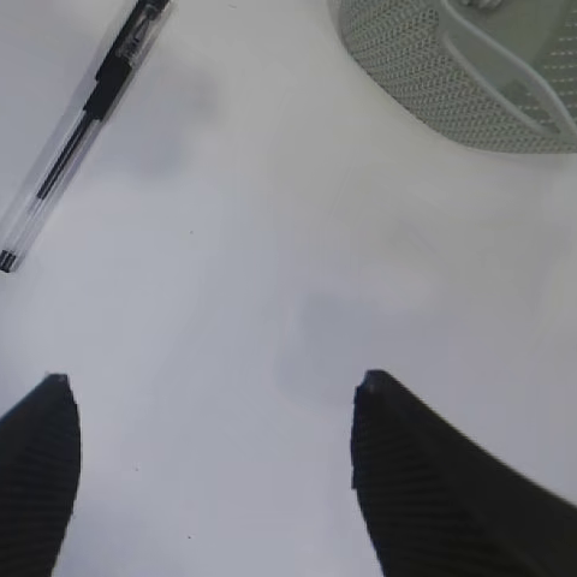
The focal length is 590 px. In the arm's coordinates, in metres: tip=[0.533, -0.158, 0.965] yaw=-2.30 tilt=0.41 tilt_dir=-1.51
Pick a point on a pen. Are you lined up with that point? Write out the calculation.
Pen: at (138, 33)
Where the gripper would land: (102, 270)
Offset right in the image ≈ 0.021 m
Offset up in the image ≈ 0.113 m
Image right, in the arm's axes = (cos(yaw), sin(yaw)) = (cos(-2.30), sin(-2.30)) = (-0.666, -0.746)
Image up, in the arm's axes = (-sin(yaw), cos(yaw)) = (0.746, -0.666)
Move = offset right × image right + offset up × image up = 0.021 × (-0.666, -0.746) + 0.113 × (0.746, -0.666) = (0.070, -0.091) m
Target = tip + move = (0.533, -0.158) + (0.070, -0.091) = (0.603, -0.249) m
Length of the move = √(0.070² + (-0.091)²) = 0.115 m
Lined up (within 0.02 m)? 0.115 ≥ 0.02, so no
